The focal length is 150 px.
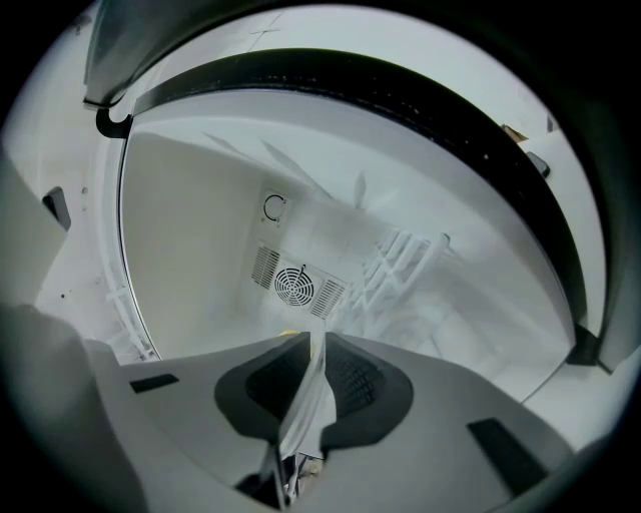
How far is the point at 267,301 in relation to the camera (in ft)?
1.06

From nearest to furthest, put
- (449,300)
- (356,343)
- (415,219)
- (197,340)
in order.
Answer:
(415,219) < (356,343) < (449,300) < (197,340)

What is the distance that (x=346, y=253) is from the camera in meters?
0.25

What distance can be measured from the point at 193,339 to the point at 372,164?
388mm

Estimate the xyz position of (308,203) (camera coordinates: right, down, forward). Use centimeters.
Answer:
(-1.2, -8.8, 24.0)

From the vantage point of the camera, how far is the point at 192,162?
116 millimetres

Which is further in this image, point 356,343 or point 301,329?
point 301,329

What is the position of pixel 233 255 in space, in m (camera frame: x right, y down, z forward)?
(-0.163, -0.004, 0.278)

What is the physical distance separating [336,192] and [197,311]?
307mm

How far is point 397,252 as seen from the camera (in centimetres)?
11.5

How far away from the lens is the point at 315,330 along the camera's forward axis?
1.025 feet

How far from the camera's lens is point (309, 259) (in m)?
0.27

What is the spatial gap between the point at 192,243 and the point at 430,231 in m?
0.26

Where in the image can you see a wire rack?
(406,264)

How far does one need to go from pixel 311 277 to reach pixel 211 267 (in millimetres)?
179

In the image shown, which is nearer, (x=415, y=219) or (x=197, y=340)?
(x=415, y=219)

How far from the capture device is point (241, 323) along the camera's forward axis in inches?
13.56

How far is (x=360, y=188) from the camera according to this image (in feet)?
0.22
